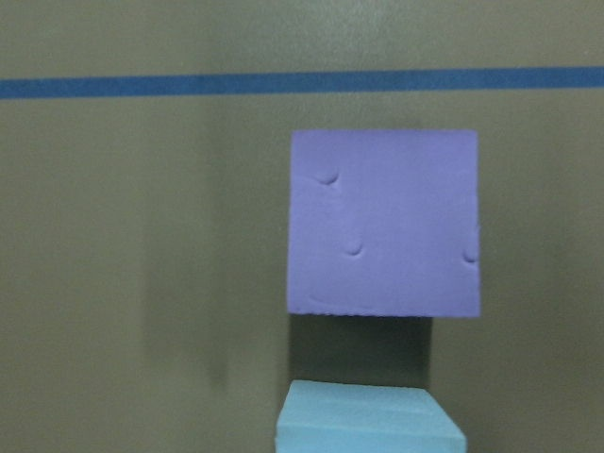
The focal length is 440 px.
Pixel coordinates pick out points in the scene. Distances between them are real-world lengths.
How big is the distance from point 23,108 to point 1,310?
0.100 meters

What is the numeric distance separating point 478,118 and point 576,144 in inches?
1.80

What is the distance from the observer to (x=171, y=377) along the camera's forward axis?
199mm

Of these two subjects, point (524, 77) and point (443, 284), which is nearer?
point (443, 284)

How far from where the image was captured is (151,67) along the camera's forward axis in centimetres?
21.4

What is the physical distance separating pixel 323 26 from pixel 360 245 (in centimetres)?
12.5

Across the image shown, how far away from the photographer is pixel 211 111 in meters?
0.210

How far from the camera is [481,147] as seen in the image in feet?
0.660

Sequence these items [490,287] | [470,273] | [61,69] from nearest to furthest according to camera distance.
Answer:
[470,273]
[490,287]
[61,69]

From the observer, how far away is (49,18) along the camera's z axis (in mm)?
219

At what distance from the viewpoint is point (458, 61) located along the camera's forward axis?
205 mm

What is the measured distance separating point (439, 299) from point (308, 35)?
143 millimetres

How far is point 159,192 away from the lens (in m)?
0.207

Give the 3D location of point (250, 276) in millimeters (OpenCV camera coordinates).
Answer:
(-24, 24, 201)

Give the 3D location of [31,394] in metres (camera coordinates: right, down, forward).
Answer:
(-0.126, 0.079, 0.201)

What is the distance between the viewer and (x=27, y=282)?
8.14 inches

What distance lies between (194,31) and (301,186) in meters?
0.121

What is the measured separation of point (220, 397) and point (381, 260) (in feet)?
0.354

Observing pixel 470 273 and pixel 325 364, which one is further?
pixel 325 364

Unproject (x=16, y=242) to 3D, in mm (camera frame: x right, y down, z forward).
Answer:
(-138, 8, 209)

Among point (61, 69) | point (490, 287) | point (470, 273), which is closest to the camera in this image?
point (470, 273)

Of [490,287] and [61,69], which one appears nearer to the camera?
[490,287]

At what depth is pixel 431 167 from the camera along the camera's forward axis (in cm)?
14.1
